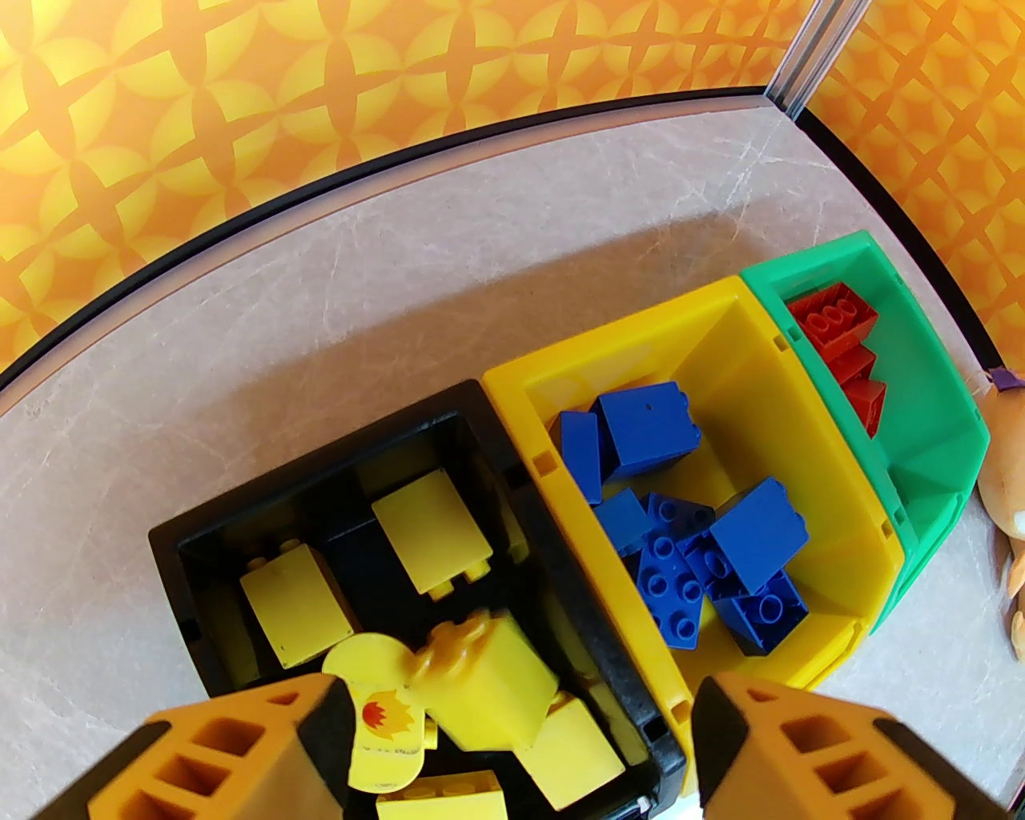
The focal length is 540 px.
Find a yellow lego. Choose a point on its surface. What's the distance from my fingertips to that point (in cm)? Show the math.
Where the fingertips would meet: at (482, 678), depth ≈ 9.2 cm
Yellow lego: at (432, 531), depth ≈ 19.4 cm
Forward = object depth − fingertip depth = 19.4 − 9.2 = 10.2 cm
Right of the fingertips ≈ -2.3 cm
Down from the fingertips ≈ -0.9 cm
Total distance = √(forward² + right² + down²) = √(10.2² + (-2.3)² + (-0.9)²) = 10.5 cm
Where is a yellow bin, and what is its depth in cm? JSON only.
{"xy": [763, 420], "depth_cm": 21.3}
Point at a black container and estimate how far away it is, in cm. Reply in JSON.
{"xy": [315, 500], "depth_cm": 16.3}
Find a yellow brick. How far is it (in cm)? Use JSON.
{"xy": [571, 758], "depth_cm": 16.6}
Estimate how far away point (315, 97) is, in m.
0.237
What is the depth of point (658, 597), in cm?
20.7
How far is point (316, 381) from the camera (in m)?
0.244
